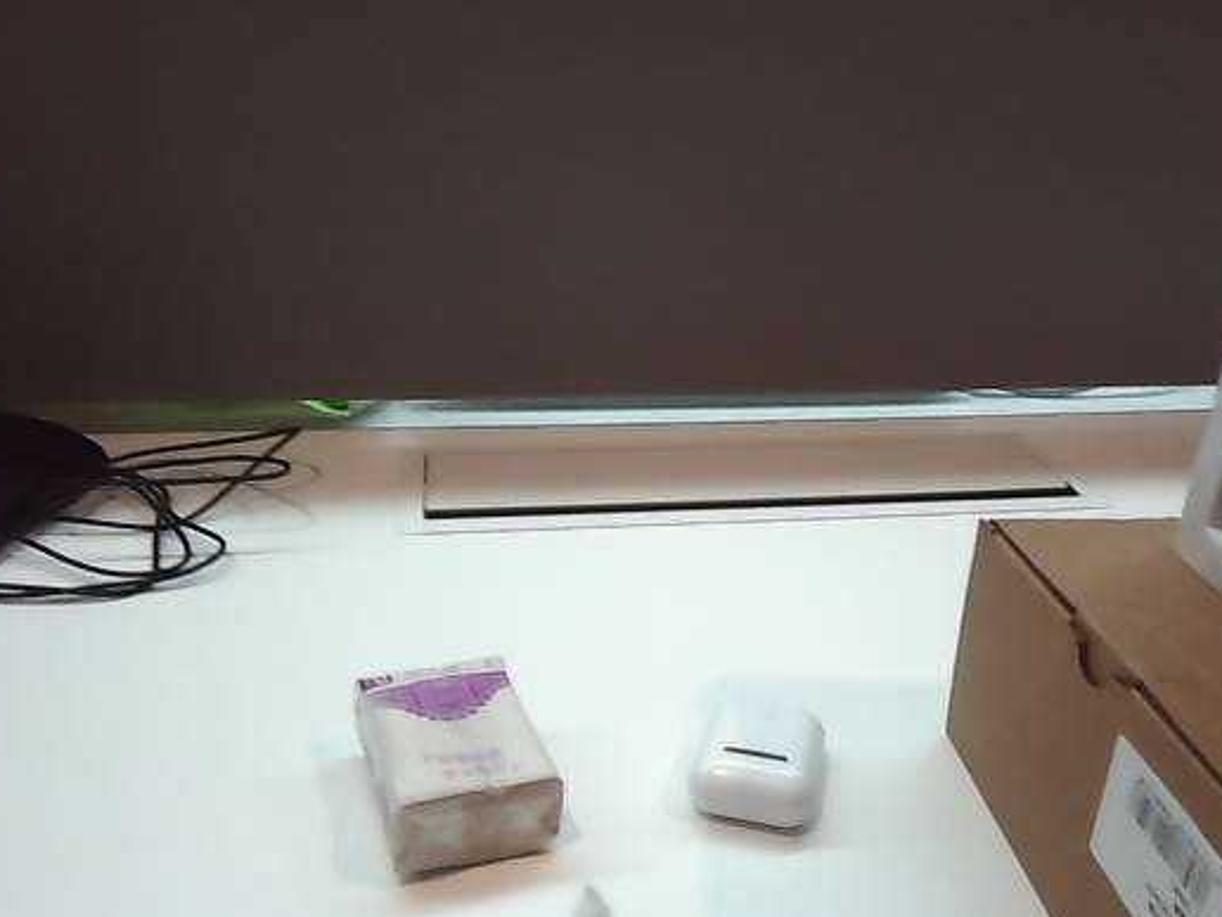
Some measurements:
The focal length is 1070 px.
[request] the small glossy white oval case at (759, 759) how wide
Use centimeters.
[reply] Close to 4.2 centimetres.
[request] What's the camera depth reading for the purple label at (455, 764) (centimeters)?
[reply] 33.5 centimetres.
[request] How far does the small glossy white oval case at (759, 759) lie from the point of view of this shot (centimeters)?
[reply] Around 34.9 centimetres.
